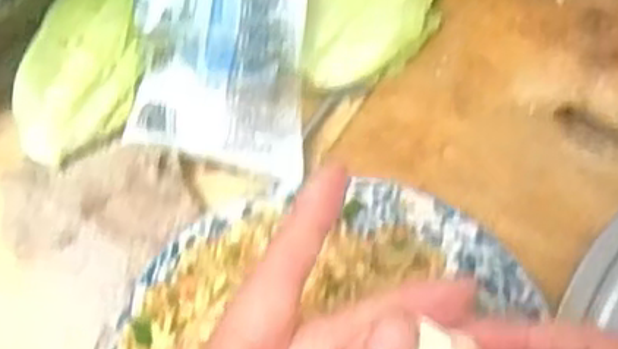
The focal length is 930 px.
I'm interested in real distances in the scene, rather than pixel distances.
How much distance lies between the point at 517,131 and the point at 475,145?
0.088ft

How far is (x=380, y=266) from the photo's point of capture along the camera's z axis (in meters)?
0.458

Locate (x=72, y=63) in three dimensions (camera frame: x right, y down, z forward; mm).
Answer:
(-132, -62, 518)

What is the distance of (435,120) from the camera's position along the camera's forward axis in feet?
1.719

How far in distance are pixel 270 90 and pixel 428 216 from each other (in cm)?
11.4

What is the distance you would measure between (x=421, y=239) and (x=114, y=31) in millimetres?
213

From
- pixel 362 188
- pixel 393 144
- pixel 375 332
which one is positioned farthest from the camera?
pixel 393 144

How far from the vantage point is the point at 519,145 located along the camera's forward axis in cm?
51.8

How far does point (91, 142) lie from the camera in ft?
1.719

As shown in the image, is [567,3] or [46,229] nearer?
[46,229]

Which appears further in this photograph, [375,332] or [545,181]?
[545,181]

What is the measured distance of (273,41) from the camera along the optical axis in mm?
500

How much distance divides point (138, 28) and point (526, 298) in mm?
259

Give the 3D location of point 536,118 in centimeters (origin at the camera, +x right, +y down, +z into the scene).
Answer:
(12.8, -3.2, 52.7)

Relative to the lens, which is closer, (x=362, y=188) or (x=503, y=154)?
(x=362, y=188)

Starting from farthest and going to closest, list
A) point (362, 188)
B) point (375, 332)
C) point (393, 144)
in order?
point (393, 144)
point (362, 188)
point (375, 332)

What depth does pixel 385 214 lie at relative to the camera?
462 mm

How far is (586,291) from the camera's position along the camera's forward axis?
463 millimetres

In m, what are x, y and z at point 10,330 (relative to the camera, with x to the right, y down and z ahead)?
(-0.156, 0.082, 0.491)

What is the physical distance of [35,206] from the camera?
504mm

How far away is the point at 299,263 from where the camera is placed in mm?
283

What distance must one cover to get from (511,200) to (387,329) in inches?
9.33

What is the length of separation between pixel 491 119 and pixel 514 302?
128 mm
